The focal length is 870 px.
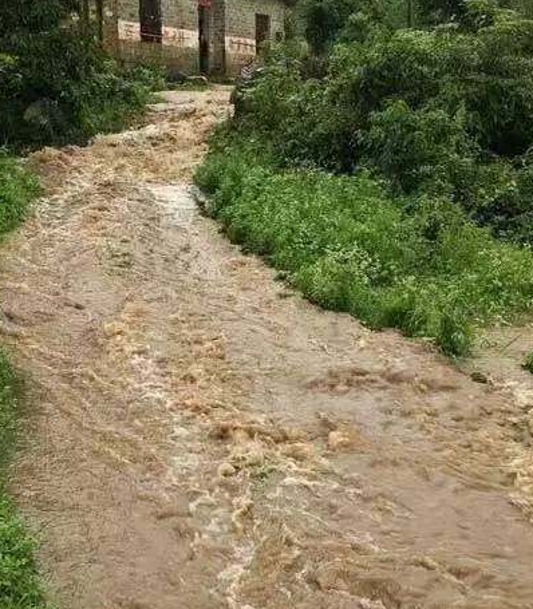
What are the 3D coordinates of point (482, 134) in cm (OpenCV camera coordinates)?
(386, -304, 1546)

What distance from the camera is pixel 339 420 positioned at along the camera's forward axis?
24.9 ft

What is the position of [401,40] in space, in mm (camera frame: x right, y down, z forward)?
(2486, -4869, 15818)

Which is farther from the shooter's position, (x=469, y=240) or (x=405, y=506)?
(x=469, y=240)

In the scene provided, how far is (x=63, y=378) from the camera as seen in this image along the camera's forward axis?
26.6 feet

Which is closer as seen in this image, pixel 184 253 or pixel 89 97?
pixel 184 253

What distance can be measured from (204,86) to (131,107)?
7.99 meters

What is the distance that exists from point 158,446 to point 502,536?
266 centimetres

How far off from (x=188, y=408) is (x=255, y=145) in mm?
10351

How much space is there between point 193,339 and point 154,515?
348 cm

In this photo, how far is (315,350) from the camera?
9195 mm

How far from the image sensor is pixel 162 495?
626 centimetres

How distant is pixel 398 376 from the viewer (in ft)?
27.9

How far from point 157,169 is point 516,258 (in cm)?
824

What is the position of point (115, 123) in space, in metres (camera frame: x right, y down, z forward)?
(-3.58, -4.29, 20.29)

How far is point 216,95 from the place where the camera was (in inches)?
1025

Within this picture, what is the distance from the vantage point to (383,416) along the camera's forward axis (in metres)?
7.75

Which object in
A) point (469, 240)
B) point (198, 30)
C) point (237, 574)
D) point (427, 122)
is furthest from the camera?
point (198, 30)

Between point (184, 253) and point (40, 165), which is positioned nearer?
point (184, 253)

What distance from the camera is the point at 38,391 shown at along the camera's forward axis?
25.3 ft

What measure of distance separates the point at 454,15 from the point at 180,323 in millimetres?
24229

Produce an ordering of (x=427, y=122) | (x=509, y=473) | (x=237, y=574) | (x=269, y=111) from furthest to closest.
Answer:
(x=269, y=111)
(x=427, y=122)
(x=509, y=473)
(x=237, y=574)

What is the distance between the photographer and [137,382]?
26.8 ft
